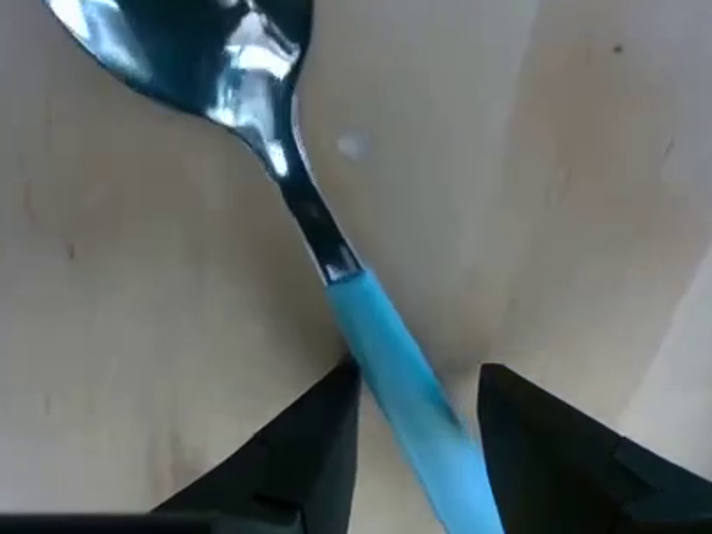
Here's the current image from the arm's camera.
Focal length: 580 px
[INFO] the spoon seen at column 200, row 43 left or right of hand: left
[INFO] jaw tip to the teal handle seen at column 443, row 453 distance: 1 centimetre
